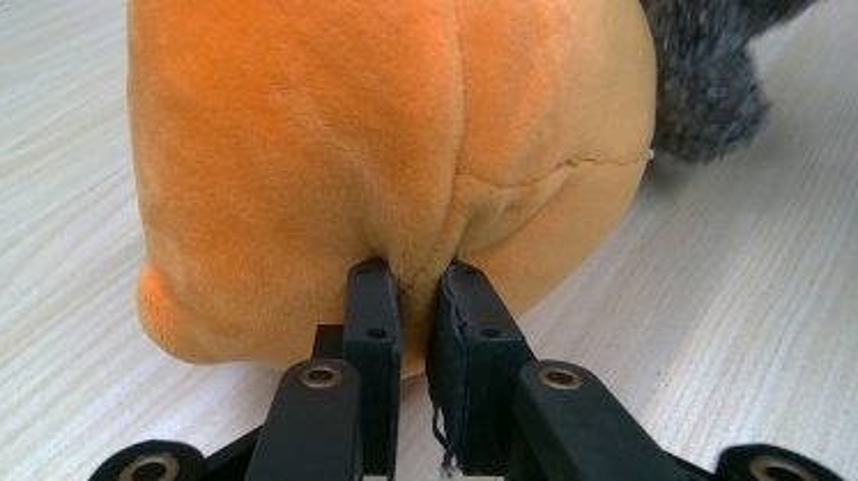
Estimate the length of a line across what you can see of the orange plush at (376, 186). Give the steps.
Actual size ≈ 10.8 cm
Edge pixels: (139, 186), (636, 186)
Apparent size = 636 - 139 = 497 px
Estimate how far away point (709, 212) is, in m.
0.184
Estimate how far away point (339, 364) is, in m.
0.073
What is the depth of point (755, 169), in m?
0.197
